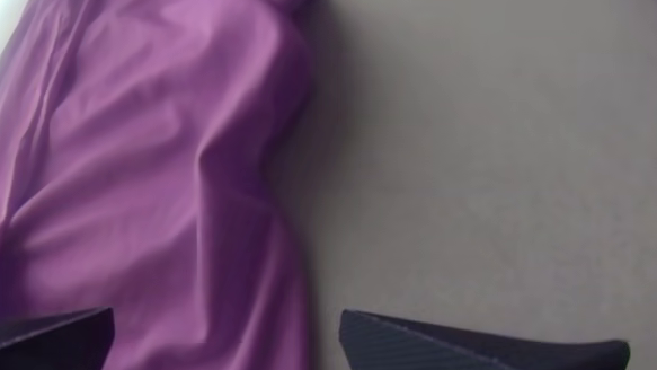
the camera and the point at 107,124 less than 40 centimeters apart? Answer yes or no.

yes

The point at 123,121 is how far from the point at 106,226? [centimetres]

6.1 centimeters

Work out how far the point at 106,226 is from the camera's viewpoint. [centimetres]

17.0 centimeters

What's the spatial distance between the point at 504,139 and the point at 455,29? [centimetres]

6.2 centimeters

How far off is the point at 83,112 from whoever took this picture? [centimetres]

20.4 centimeters

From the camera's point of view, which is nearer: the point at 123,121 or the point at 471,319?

the point at 471,319

